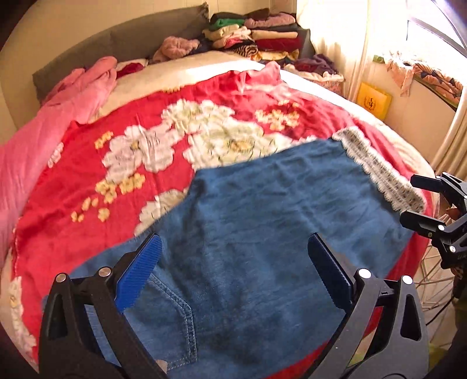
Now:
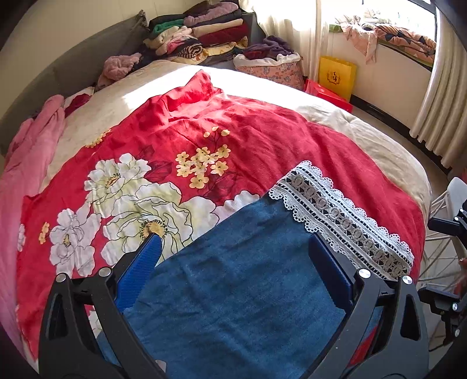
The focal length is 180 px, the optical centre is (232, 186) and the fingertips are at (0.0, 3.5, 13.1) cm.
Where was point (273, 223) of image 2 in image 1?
[336, 151]
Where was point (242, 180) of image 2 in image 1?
[310, 131]
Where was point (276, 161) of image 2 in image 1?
[333, 127]
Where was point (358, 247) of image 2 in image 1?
[388, 182]
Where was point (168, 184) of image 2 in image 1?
[252, 123]
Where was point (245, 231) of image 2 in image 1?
[319, 150]
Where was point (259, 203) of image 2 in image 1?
[326, 140]
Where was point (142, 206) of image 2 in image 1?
[230, 131]
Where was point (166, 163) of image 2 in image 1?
[247, 113]
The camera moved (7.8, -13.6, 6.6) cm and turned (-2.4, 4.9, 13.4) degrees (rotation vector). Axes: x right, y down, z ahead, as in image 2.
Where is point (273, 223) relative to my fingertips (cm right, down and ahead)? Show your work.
In image 1: (336, 151)
Lens distortion: too large to triangulate
Depth by eye ≈ 18.5 cm
Right of the camera ≈ 4.3 cm
Down from the camera ≈ 4.0 cm
Offset = (right, down, depth) - fingertips = (4.3, 4.0, 18.5) - (0.0, 3.5, 13.1) = (4.3, 0.5, 5.4) cm
Would closing now pinch that exact spot? no
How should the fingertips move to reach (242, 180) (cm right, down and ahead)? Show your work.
In image 1: (310, 131)
Lens distortion: too large to triangulate
Depth by eye ≈ 24.3 cm
Right of the camera = (x - centre x) * depth / focal length = (242 - 232) * 24.3 / 180 = 1.4 cm
Down from the camera = (y - centre y) * depth / focal length = (180 - 186) * 24.3 / 180 = -0.8 cm
Offset = (right, down, depth) - fingertips = (1.4, -0.8, 24.3) - (0.0, 3.5, 13.1) = (1.4, -4.3, 11.2) cm
Would closing now pinch that exact spot? no
